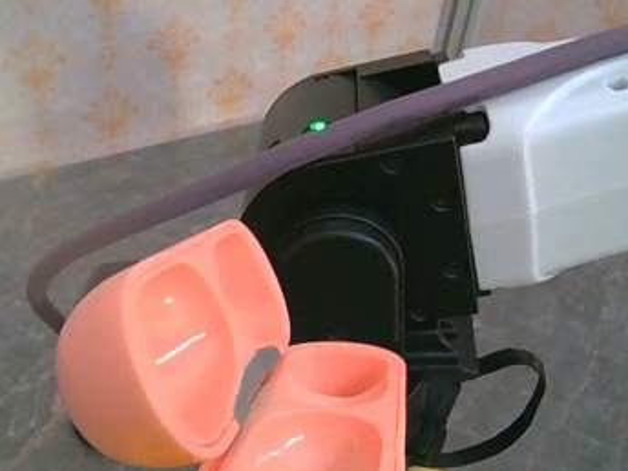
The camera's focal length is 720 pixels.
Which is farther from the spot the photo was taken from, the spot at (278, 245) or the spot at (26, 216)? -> spot at (26, 216)
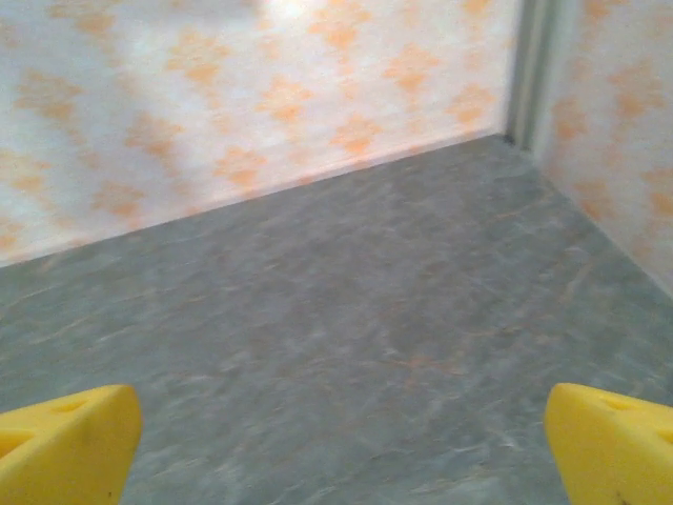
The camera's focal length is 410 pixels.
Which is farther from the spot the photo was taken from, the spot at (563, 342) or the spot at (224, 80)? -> spot at (224, 80)
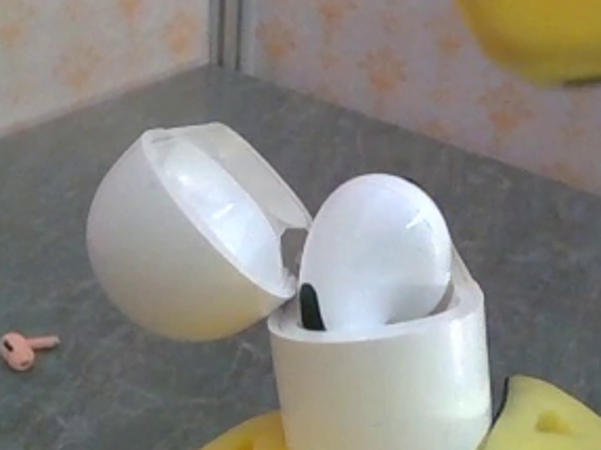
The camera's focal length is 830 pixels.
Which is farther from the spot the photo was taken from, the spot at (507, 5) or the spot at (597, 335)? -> spot at (597, 335)
